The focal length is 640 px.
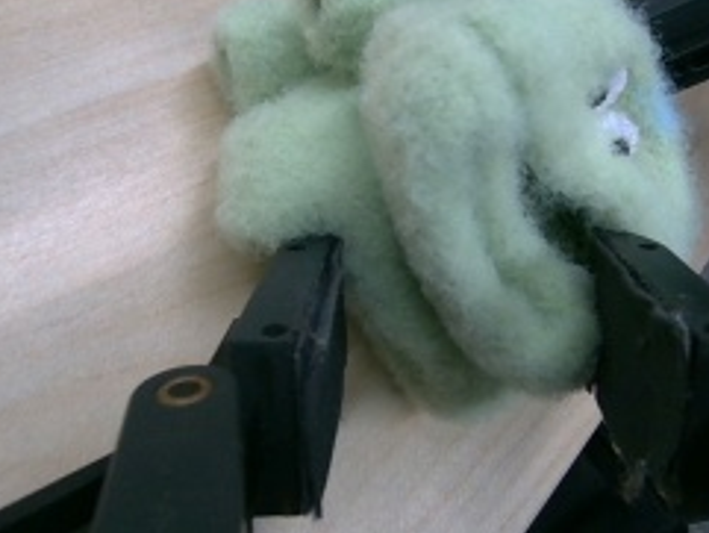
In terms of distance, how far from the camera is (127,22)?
119mm

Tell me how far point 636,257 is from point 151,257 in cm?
7.5

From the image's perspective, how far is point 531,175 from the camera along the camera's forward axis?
0.10m

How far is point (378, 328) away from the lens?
11.0 centimetres

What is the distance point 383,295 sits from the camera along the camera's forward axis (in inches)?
3.83

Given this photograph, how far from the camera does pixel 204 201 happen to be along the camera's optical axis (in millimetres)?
115

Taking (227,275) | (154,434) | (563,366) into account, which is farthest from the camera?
(227,275)

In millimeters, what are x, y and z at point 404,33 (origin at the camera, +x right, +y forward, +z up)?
(7, 81, 30)

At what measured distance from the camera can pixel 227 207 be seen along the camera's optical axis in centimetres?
10.5

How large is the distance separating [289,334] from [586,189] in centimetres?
4.7

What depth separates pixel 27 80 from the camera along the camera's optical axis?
108 millimetres

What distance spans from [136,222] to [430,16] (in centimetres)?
5.8

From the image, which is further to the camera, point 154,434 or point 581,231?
point 581,231

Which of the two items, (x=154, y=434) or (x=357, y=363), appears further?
(x=357, y=363)

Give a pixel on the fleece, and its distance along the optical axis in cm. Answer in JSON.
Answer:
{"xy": [442, 175], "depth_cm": 9.2}

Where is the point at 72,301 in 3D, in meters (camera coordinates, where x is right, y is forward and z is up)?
(-0.042, 0.101, -0.005)

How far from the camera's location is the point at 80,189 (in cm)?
10.6
